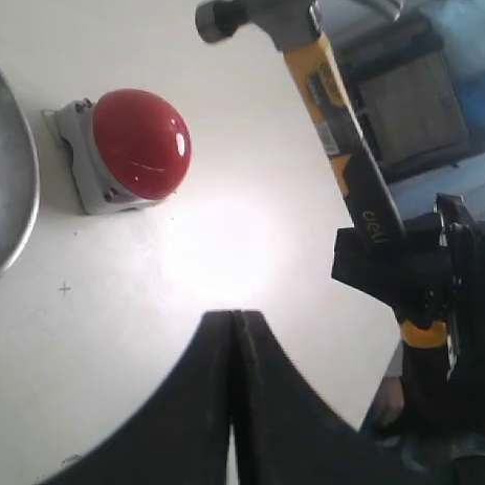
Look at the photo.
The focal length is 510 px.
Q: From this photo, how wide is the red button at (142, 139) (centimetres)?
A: 6.8 centimetres
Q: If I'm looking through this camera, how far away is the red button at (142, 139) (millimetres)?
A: 372 millimetres
